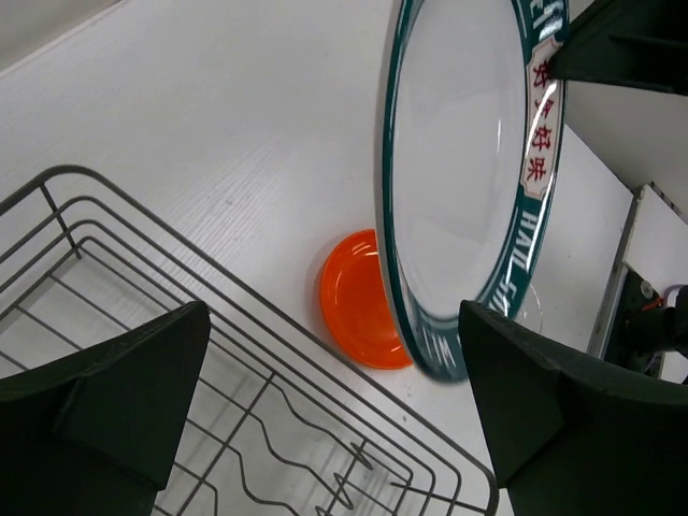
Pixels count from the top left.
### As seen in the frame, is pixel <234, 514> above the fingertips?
No

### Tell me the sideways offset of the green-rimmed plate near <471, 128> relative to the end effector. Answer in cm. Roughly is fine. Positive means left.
-7

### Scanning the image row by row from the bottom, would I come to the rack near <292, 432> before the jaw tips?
Yes

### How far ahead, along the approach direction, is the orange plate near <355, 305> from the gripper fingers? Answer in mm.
163

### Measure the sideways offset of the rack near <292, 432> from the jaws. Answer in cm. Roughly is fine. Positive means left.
+4

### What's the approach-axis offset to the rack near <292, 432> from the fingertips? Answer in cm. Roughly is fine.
4

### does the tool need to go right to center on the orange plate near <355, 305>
Yes

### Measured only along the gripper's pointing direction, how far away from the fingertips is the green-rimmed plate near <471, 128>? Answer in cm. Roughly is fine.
10

